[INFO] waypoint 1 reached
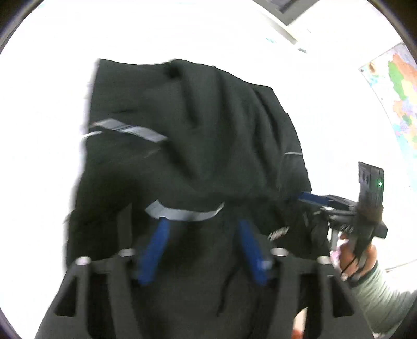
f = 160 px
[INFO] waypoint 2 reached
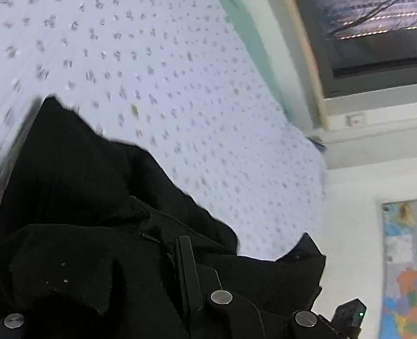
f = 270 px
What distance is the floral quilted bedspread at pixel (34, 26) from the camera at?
22.1 centimeters

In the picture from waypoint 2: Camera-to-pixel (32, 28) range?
21.9 centimeters

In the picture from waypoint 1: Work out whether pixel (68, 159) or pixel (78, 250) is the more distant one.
pixel (68, 159)

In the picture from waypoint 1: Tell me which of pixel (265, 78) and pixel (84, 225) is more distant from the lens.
pixel (265, 78)

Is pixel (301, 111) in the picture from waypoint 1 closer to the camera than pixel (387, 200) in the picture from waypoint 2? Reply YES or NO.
YES

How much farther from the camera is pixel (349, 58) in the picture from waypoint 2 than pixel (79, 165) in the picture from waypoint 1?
83.8 centimeters

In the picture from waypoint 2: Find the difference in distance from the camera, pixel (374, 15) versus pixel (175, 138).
33.8 centimeters

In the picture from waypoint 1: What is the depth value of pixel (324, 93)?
61.3 centimeters

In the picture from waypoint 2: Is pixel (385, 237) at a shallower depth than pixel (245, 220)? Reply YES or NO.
NO

